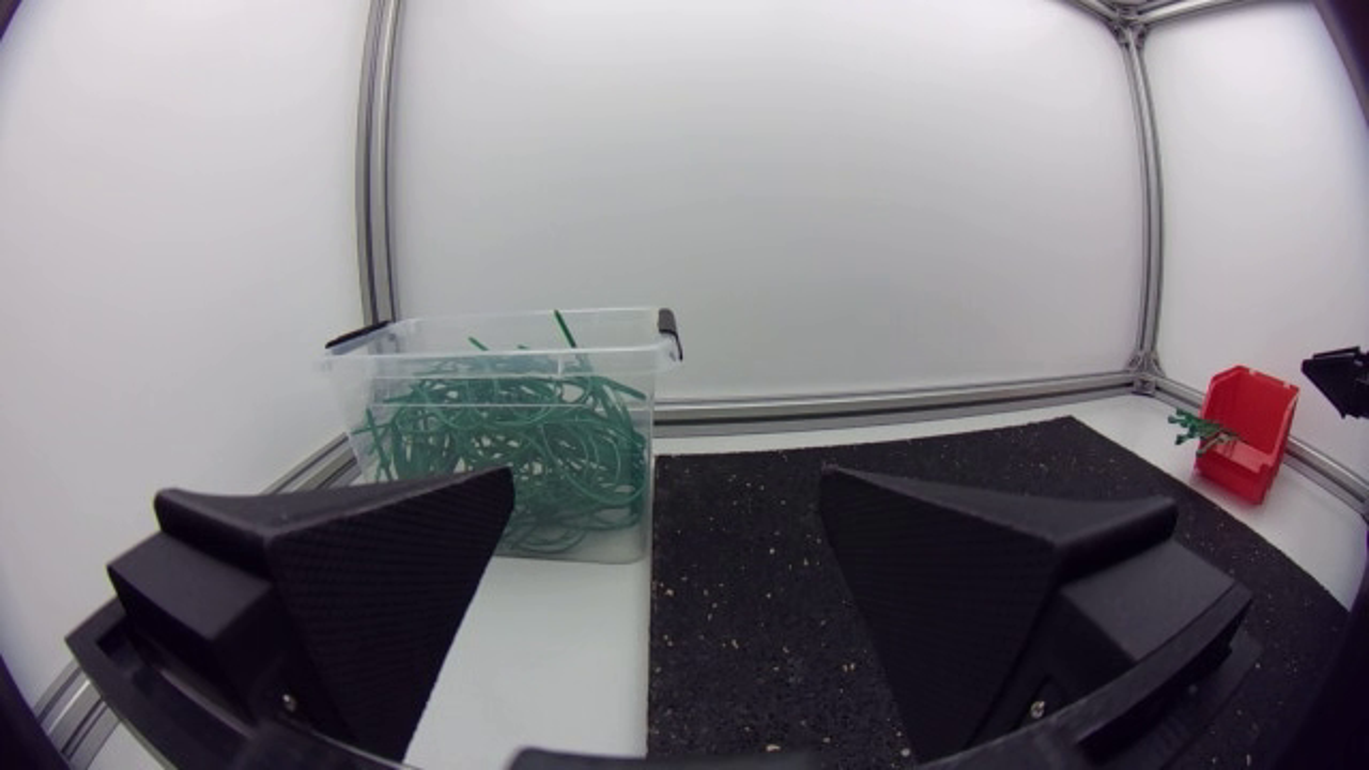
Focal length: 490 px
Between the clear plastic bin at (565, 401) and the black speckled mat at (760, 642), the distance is 19.6 cm.
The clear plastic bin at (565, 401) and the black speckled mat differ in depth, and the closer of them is the black speckled mat.
